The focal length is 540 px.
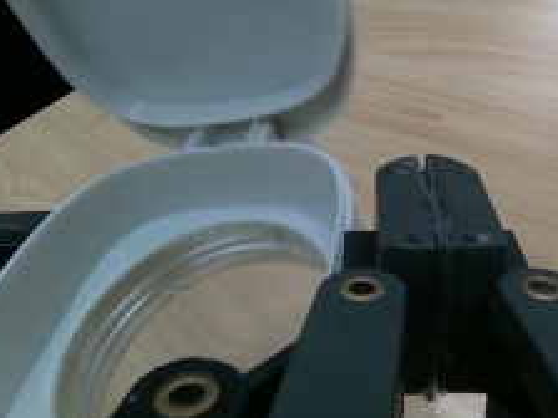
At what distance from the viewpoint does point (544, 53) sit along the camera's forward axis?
0.941 feet

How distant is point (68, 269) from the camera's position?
5.06 inches

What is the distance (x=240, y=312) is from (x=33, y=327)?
0.122 m

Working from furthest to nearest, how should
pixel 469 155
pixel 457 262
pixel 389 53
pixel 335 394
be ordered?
pixel 389 53 → pixel 469 155 → pixel 457 262 → pixel 335 394

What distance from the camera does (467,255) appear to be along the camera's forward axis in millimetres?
73

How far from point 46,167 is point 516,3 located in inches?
12.98

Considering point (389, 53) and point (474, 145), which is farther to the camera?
point (389, 53)

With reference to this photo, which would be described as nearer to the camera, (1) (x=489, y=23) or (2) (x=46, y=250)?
(2) (x=46, y=250)

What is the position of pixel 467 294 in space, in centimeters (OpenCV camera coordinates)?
(2.7, 1.2, 7.4)

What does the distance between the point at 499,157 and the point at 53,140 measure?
30.8cm

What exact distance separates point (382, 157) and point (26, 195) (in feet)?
0.740

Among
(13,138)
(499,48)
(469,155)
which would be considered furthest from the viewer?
(13,138)

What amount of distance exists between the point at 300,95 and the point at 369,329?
89mm

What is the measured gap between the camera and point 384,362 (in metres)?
0.056

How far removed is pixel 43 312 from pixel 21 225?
0.029 meters

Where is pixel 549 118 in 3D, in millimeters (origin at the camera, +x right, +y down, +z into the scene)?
(133, -45, 247)

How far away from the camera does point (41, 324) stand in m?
0.118

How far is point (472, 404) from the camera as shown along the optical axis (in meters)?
0.168

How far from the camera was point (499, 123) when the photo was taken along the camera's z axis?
0.257 m

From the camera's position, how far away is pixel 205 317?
0.776ft

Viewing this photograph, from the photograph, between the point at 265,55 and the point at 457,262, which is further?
the point at 265,55

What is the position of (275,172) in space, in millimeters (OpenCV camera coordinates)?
(0, -9, 133)

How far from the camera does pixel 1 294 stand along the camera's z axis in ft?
0.369
